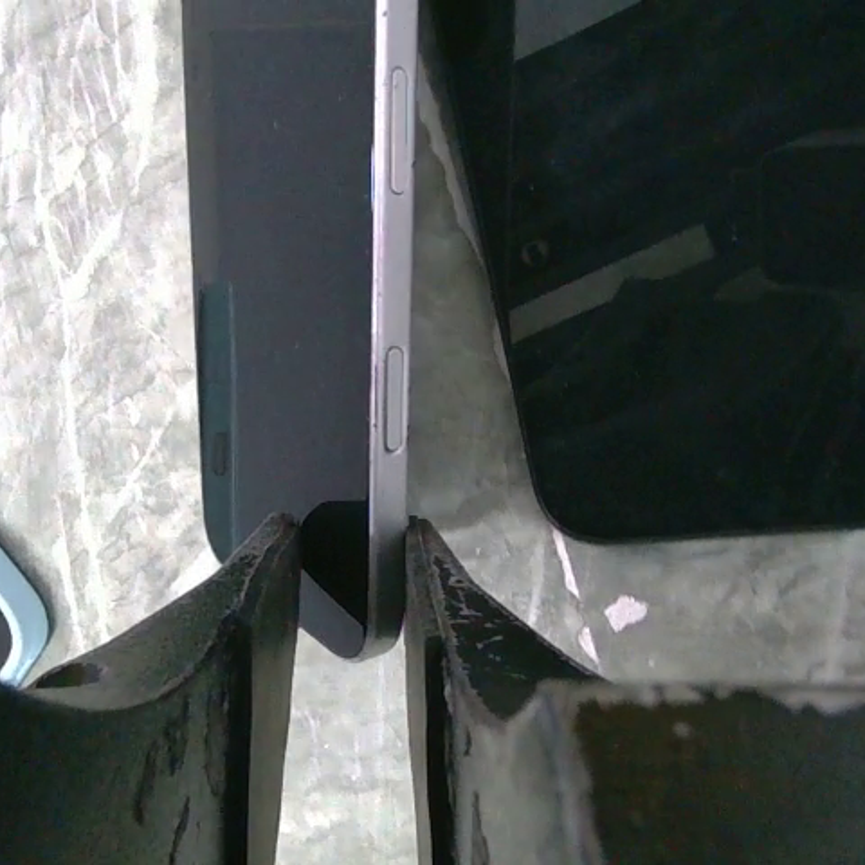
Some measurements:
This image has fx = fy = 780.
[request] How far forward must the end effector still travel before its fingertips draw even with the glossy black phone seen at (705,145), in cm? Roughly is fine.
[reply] About 3 centimeters
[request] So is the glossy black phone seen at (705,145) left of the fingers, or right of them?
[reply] Right
